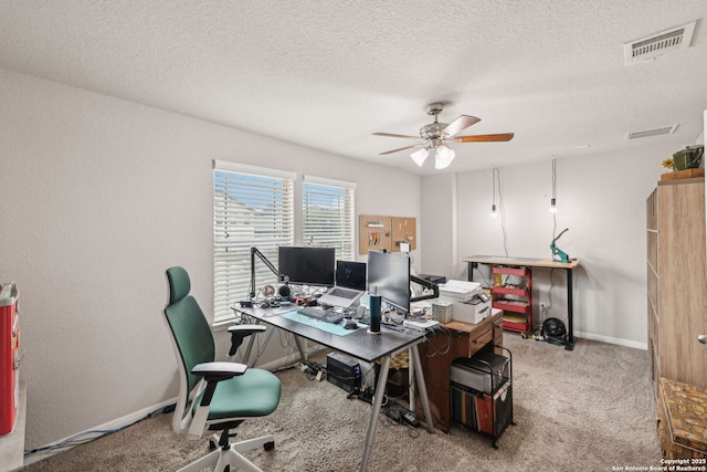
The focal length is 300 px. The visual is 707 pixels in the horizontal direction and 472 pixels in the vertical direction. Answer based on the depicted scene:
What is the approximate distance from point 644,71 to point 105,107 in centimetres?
368

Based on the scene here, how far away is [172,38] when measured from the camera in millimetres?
1580

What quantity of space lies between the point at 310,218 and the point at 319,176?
0.54 metres

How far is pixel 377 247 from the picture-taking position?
4.51 m

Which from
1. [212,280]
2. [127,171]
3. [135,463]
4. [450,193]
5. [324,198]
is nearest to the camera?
[135,463]

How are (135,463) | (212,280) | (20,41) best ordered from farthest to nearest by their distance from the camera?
1. (212,280)
2. (135,463)
3. (20,41)

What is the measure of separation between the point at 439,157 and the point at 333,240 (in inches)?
75.9

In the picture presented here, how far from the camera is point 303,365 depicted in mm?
3203

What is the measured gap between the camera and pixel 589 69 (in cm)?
187

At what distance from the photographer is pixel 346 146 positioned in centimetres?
357

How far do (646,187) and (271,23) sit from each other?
451 cm

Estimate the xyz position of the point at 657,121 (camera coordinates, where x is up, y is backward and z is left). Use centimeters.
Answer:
(104, -271, -276)

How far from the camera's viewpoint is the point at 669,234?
203cm

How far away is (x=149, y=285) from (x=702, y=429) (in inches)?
140

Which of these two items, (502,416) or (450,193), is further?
(450,193)

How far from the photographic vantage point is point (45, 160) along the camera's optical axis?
78.4 inches

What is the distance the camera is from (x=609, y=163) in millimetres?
3854

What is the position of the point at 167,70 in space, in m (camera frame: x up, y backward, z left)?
(1.05, -1.89, 1.18)

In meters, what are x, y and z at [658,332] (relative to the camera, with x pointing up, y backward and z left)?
(-0.67, -2.09, -2.13)

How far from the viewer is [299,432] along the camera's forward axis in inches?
86.0

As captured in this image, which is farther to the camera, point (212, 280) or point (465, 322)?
point (212, 280)

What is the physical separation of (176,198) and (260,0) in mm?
1827

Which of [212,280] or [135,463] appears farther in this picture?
[212,280]
